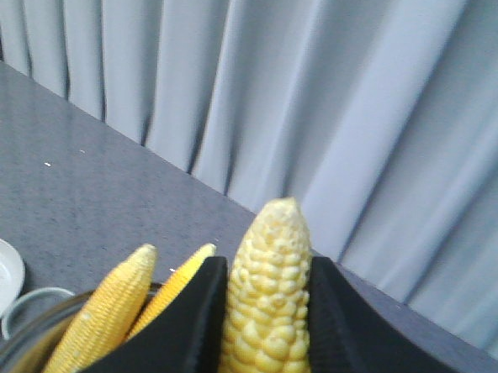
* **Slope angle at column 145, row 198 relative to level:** 0°
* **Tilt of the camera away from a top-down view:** 54°
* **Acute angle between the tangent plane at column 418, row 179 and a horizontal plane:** 87°
